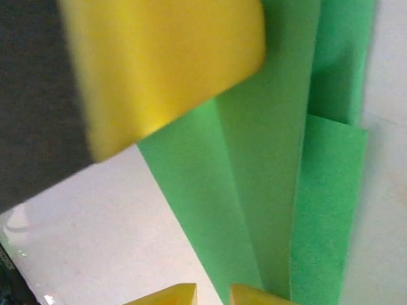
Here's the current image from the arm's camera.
For the paper at (273, 184), what's the left/right correction for the gripper?
right by 1.5 cm
How far ahead along the tool axis is the paper at (273, 184) from the TCP?
about 0.8 cm
